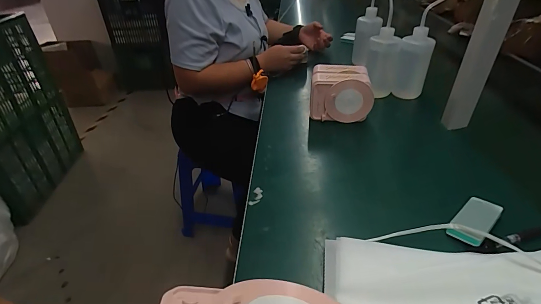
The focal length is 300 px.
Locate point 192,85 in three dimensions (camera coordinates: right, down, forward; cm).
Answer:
(-23.2, -19.7, 89.7)

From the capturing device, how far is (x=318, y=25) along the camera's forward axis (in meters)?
1.024

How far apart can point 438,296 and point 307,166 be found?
29.6cm

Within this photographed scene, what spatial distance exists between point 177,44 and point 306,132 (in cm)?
45.7

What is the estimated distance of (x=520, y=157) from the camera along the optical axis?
684 millimetres

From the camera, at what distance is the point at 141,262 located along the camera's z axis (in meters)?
1.261

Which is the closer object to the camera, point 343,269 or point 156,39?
point 343,269

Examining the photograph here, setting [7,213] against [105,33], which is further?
[105,33]

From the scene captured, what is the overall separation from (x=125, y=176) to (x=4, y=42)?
91.4 centimetres

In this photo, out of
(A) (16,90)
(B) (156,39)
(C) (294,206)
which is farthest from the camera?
(B) (156,39)

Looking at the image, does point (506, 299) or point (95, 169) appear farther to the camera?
point (95, 169)

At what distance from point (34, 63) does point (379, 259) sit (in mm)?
1947

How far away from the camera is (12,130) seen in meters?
1.293

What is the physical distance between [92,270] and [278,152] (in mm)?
1080

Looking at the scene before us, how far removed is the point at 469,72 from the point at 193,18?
2.138 ft

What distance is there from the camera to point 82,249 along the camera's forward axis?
1.287 m

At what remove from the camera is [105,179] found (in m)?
1.890

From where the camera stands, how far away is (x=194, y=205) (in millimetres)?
1276

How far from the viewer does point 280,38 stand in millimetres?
1138

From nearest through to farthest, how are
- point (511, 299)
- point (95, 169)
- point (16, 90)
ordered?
point (511, 299)
point (16, 90)
point (95, 169)

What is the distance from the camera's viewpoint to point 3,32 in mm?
1251

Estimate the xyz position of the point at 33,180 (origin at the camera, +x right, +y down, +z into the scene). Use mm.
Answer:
(-1090, 131, 1393)

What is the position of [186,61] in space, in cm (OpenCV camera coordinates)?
(-23.2, -24.9, 83.6)
